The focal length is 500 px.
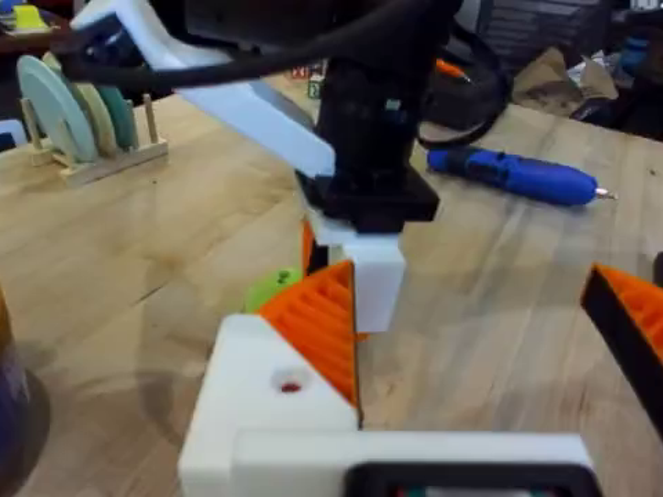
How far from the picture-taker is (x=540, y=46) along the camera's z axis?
168.5cm

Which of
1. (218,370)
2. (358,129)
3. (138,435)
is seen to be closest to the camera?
(218,370)

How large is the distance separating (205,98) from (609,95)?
158.1 cm

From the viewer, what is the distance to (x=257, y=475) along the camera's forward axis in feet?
0.304

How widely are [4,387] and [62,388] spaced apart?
91 mm

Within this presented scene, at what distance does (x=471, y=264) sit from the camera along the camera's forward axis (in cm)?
49.0

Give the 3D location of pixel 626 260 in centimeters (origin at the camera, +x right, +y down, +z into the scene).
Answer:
(31.2, 1.2, 51.7)

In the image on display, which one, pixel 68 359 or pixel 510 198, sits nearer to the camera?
pixel 68 359

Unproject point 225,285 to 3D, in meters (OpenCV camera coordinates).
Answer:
(-0.090, 0.031, 0.437)

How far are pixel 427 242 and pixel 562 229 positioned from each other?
0.550 feet

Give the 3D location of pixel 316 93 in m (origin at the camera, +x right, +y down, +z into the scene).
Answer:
(-0.023, -0.255, 0.831)

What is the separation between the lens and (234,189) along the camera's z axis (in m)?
0.573

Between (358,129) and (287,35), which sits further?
(358,129)

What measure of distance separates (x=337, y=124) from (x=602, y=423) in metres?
0.280

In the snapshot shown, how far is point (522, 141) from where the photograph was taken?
2.524 feet

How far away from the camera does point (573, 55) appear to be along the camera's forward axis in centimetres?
166.4

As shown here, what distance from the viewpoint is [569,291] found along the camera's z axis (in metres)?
0.464

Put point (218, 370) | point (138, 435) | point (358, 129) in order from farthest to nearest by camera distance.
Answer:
point (138, 435) > point (358, 129) > point (218, 370)

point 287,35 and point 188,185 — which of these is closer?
point 287,35

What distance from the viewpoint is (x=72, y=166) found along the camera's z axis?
554 mm

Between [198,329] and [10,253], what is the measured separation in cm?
19.5

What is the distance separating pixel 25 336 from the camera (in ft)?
1.229

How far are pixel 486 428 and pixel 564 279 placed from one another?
0.211 m
